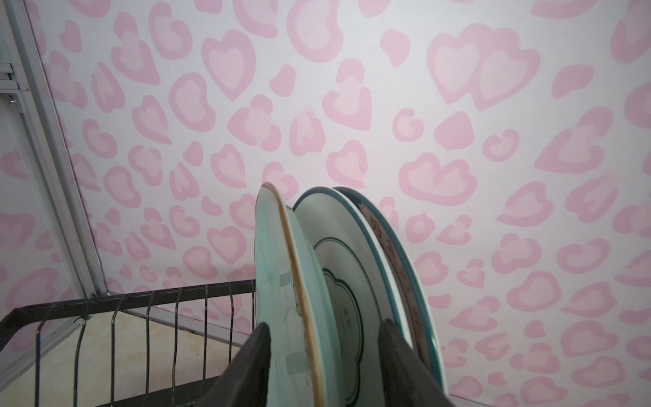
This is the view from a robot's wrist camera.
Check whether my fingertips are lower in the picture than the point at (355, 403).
No.
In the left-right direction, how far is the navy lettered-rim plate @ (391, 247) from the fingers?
Right 3.2 cm.
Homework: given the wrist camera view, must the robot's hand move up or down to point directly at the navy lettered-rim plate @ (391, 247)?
Up.
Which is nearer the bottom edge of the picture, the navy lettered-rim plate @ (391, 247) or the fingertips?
The fingertips.
